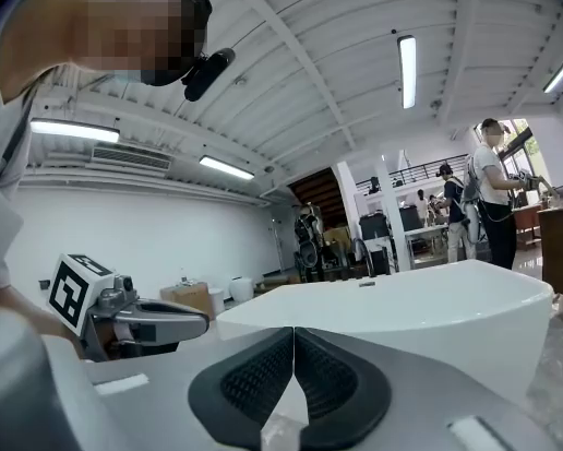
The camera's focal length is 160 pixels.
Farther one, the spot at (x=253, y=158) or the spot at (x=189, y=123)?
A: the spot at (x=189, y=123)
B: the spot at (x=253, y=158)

B: the spot at (x=253, y=158)

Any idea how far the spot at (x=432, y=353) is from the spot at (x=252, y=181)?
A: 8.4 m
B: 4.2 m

B: 4.2 m

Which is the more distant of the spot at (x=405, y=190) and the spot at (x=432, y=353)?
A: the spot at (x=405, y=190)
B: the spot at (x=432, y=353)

A: the spot at (x=405, y=190)

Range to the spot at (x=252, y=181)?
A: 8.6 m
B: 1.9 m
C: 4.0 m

C: 4.0 m

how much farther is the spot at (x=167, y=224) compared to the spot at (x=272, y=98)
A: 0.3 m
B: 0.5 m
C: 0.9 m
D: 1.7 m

C: 0.9 m

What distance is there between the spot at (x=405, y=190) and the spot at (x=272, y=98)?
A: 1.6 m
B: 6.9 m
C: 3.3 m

B: 6.9 m

